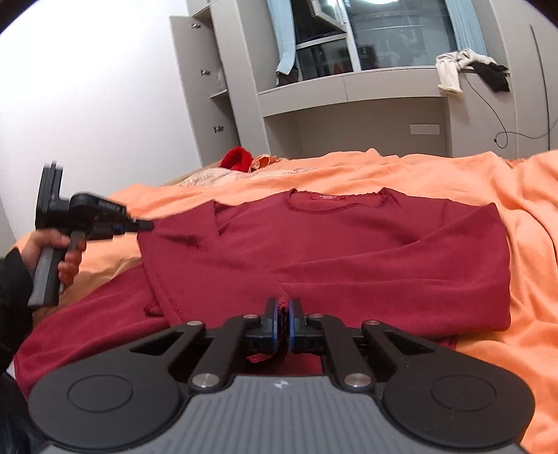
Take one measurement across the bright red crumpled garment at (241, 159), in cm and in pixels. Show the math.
Actual span: about 16.4 cm
Edge pixels: (224, 155), (252, 162)
Span in the image = sqrt((252 - 224)^2 + (162 - 155)^2) = 29 px
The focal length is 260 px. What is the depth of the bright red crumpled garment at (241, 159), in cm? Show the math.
Distance from the camera = focal length * actual span / span in the image = 260 * 16.4 / 29 = 147.0 cm
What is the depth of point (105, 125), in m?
1.343
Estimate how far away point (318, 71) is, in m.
2.153
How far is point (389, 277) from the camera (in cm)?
22.0
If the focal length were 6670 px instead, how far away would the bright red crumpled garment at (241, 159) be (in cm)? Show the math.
Distance from the camera = focal length * actual span / span in the image = 6670 * 16.4 / 29 = 3772.0 cm
